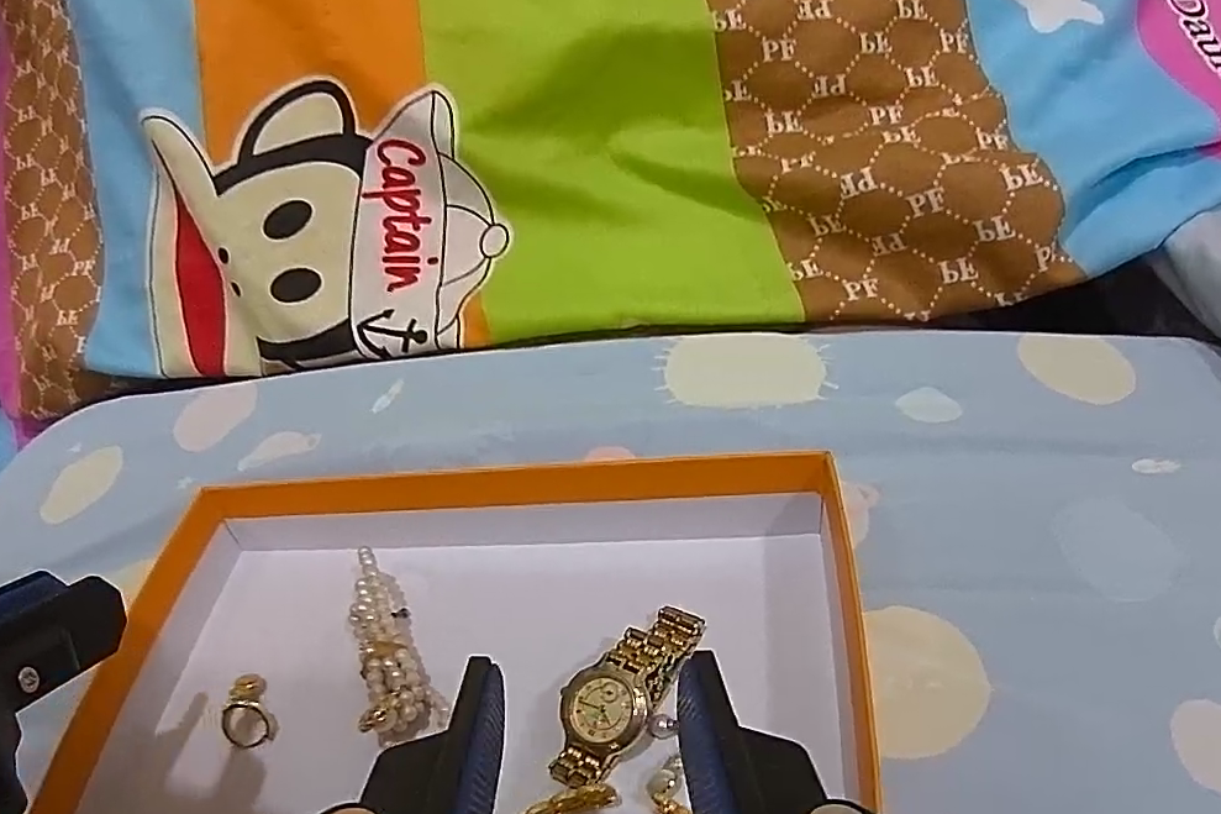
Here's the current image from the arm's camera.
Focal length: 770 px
Measured across, the gold watch seen at <608, 702> comes to 2 cm.
When the orange-rimmed white box seen at <525, 568> and the gold watch seen at <608, 702> are compared by distance to the camera, the closer is the gold watch.
From the orange-rimmed white box seen at <525, 568> to the gold watch seen at <608, 702> it is 6 cm.
